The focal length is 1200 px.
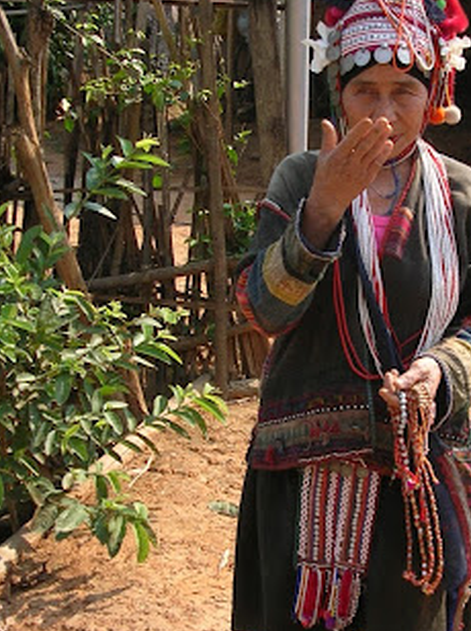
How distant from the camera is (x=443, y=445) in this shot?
86.9 inches

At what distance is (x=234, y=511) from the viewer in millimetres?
4084

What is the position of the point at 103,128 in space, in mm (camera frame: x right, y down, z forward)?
(-489, -697, 4563)

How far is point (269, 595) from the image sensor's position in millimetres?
2242

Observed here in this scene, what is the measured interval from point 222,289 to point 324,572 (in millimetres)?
2761

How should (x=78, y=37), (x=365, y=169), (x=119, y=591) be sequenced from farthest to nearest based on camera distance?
(x=78, y=37)
(x=119, y=591)
(x=365, y=169)

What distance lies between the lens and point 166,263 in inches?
192

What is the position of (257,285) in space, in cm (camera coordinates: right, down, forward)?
(4, -5, 209)

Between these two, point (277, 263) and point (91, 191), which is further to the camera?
point (91, 191)

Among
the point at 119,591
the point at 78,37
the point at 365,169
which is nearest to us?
the point at 365,169

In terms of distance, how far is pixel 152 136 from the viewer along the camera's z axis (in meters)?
4.77

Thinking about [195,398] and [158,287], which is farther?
[158,287]

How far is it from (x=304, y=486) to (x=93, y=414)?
1401 mm

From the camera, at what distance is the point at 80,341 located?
367cm

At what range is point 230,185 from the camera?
4.96m

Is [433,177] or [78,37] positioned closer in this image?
[433,177]

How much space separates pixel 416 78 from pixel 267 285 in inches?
18.1

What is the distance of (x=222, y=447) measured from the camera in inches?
181

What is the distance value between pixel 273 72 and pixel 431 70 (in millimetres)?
2916

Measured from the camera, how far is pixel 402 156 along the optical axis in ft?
7.22

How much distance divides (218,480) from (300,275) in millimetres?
2424

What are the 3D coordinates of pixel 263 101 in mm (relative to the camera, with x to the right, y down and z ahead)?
(118, -897, 5079)

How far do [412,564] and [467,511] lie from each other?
0.50ft
